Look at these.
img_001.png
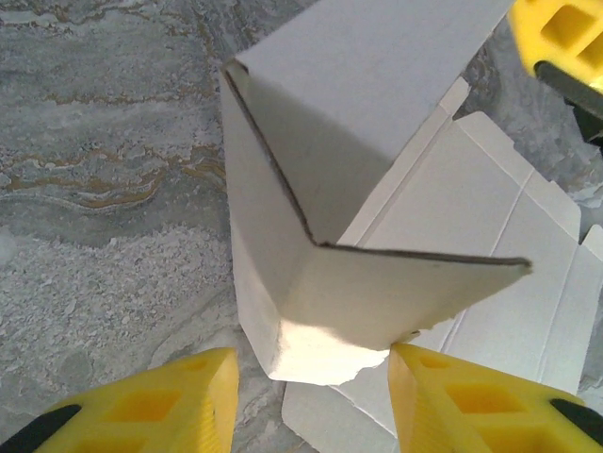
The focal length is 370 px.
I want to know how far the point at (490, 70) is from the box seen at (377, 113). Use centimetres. 29.8 centimetres
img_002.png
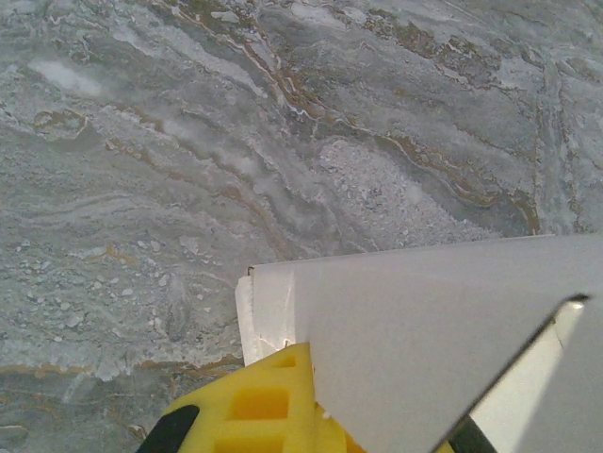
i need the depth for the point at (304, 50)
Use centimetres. 23.6 centimetres
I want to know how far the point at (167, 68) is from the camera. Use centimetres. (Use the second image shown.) 20.2 centimetres
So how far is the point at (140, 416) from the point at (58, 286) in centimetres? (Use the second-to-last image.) 9.9 centimetres
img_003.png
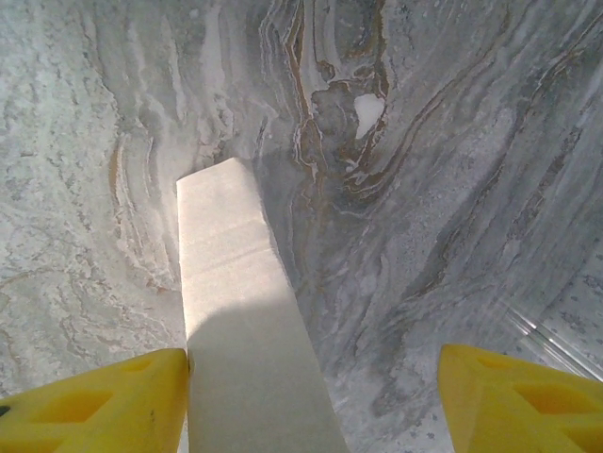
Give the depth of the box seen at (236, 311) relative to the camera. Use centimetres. 9.7 centimetres
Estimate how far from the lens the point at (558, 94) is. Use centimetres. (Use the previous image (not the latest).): 31.0 centimetres
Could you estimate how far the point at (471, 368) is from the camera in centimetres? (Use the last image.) 7.5 centimetres
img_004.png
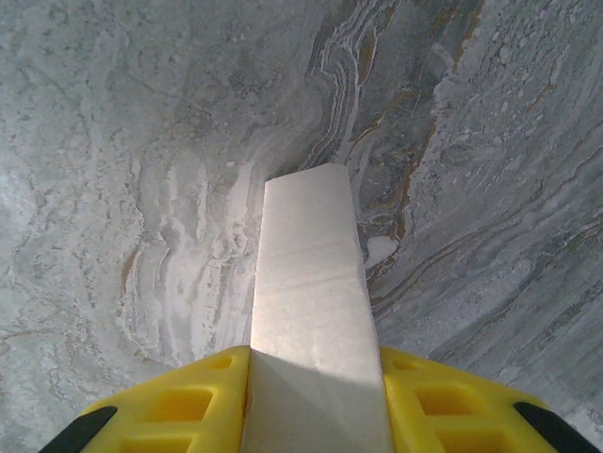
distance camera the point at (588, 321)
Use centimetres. 34.5 centimetres
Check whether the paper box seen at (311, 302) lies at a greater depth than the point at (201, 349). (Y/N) N
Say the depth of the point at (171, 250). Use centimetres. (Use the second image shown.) 17.6 centimetres
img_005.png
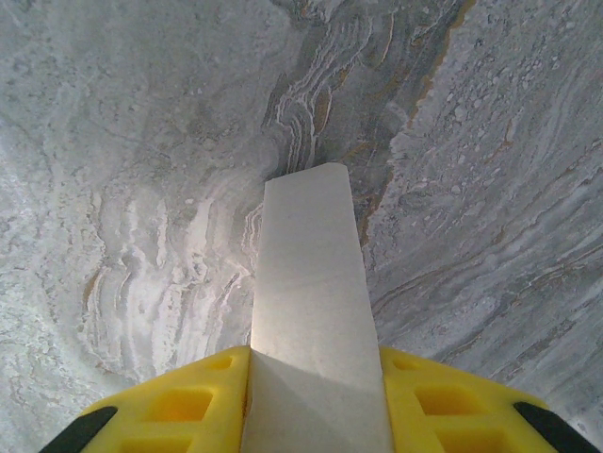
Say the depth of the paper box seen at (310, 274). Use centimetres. 9.5 centimetres
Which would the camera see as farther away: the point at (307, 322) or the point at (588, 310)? The point at (588, 310)
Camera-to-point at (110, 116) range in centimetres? 11.0 centimetres
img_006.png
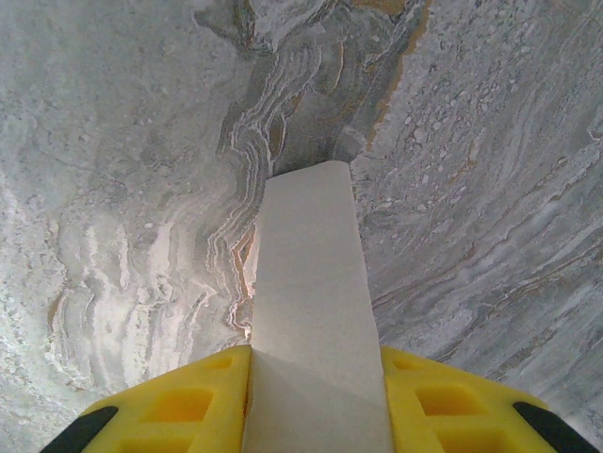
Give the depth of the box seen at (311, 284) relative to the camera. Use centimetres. 9.3 centimetres
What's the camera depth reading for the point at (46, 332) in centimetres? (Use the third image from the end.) 15.2 centimetres
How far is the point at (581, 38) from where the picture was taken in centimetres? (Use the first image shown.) 10.2 centimetres
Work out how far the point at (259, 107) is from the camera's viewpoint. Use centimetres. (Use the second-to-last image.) 12.0 centimetres
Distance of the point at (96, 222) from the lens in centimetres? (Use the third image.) 13.7 centimetres
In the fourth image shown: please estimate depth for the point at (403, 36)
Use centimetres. 11.9 centimetres
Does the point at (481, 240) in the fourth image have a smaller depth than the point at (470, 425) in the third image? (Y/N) N
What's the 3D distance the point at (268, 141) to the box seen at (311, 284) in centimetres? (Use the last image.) 5.7 centimetres
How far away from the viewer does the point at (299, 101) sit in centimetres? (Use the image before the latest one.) 12.2 centimetres
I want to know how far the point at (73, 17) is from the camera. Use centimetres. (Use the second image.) 19.3 centimetres
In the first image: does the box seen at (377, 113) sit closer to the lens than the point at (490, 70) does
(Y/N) Y
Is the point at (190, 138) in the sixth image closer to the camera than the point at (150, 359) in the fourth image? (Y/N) Y
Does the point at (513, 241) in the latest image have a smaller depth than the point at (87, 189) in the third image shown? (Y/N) N
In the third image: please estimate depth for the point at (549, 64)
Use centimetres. 23.2 centimetres
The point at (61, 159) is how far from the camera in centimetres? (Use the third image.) 11.9 centimetres
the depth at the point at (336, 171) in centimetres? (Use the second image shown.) 21.8 centimetres
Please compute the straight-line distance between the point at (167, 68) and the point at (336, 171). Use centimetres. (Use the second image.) 11.0 centimetres
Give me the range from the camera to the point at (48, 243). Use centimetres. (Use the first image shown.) 14.6 centimetres
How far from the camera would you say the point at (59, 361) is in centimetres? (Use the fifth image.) 17.4 centimetres
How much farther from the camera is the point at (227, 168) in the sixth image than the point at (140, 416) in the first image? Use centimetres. 6.0 centimetres
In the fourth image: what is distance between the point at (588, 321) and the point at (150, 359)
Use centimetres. 38.1 centimetres
